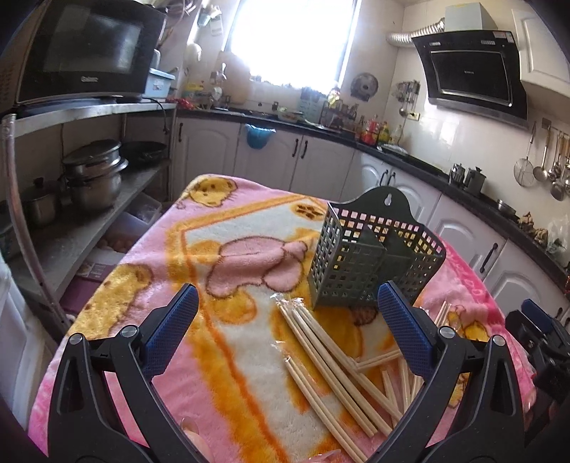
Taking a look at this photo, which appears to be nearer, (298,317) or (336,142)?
(298,317)

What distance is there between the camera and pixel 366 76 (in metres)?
1.643

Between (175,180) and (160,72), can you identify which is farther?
(175,180)

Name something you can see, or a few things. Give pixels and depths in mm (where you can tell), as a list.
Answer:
- microwave [89,53]
- dark green perforated utensil holder [374,256]: 242 mm

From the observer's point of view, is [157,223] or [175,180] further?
[175,180]

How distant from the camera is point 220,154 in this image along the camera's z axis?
1307 mm

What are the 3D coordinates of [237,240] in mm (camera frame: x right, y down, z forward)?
(-81, 23, 372)

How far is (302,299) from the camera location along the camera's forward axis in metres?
0.274

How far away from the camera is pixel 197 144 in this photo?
4.068 ft

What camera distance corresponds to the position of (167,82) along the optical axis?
900 mm

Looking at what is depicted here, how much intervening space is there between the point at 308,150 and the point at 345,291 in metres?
1.301

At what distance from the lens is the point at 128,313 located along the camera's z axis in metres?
0.192

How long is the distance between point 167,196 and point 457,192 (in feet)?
5.271

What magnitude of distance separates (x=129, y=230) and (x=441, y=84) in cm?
211.8

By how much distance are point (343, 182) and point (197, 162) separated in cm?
105.9

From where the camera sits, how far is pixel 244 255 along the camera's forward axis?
330 mm

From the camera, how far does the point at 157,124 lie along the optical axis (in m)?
1.108

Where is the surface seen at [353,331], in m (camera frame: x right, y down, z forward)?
(0.088, 0.133, 0.248)
